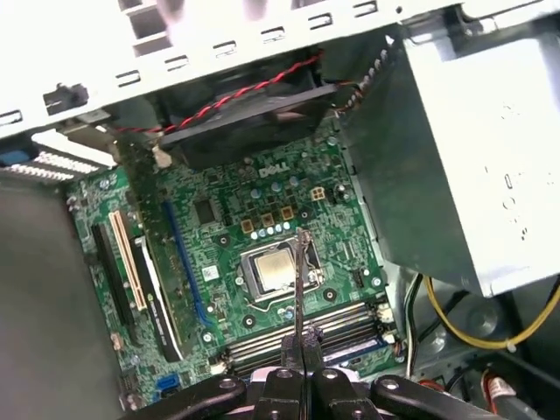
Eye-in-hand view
Q1. Tell me which of pixel (249, 314) and pixel (66, 384) is more distant from the lens.
A1. pixel (249, 314)

Q2. 10 cm: is pixel (269, 253) farther than that from the camera?
A2. yes

Q3. How far is the ram at (271, 346) located from the processor socket at (272, 270), in centimeters? Number only.
A3. 6.7

Q4. What's the range from the camera to the processor socket at (272, 270), in centimeters? Number only.
A4. 30.3

Q5. So how far is pixel (98, 239) from pixel (66, 384), in centimeters? Number only.
A5. 11.3

